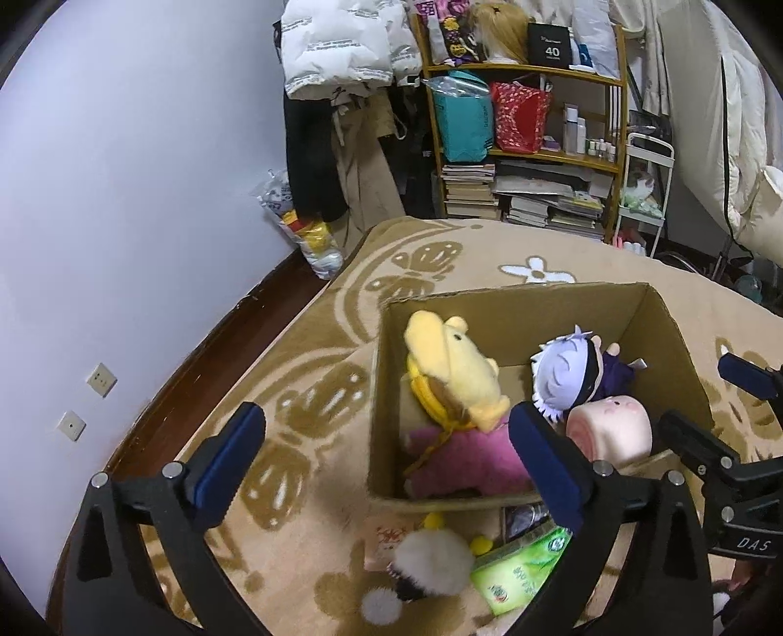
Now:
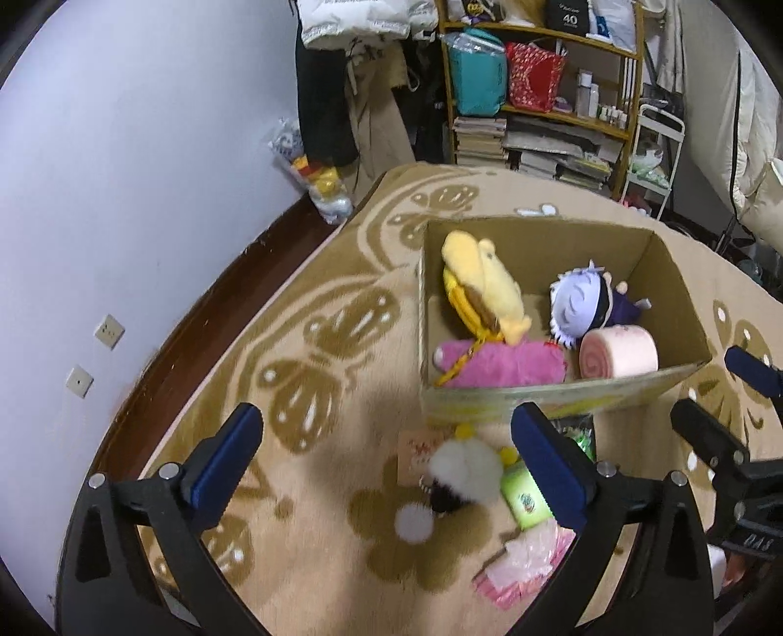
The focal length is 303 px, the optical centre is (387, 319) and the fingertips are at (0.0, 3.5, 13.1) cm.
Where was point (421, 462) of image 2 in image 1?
[389, 549]
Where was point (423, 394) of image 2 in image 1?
[371, 502]
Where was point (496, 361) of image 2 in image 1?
[464, 455]
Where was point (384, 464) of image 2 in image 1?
[351, 547]
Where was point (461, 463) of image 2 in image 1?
[425, 557]
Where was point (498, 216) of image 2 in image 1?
[469, 290]
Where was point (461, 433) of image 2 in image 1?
[429, 523]
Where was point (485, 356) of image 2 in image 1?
[453, 449]
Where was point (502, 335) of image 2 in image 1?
[473, 423]
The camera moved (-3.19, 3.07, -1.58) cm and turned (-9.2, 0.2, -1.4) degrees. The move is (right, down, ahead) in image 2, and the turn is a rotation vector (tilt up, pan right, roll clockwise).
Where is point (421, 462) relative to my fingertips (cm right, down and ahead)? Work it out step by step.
Same point in image 1: (389, 549)
Lens distortion: too large to triangulate
Depth ≈ 23.5 cm
Right of the camera ≈ 2.9 cm
Down from the camera ≈ 12.2 cm
Offset = (right, down, depth) - fingertips = (2.9, 12.2, 23.5) - (0.0, 3.5, 13.1) = (2.9, 8.7, 10.4) cm
Would closing now pinch that exact spot? no
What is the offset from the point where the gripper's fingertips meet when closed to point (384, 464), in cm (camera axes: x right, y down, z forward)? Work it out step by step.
Same point in image 1: (351, 547)
Lens distortion: too large to triangulate
Depth ≈ 23.9 cm
Right of the camera ≈ -0.3 cm
Down from the camera ≈ 12.4 cm
Offset = (right, down, depth) - fingertips = (-0.3, 12.4, 23.9) - (0.0, 3.5, 13.1) = (-0.3, 8.9, 10.8) cm
Would closing now pinch that exact spot? no
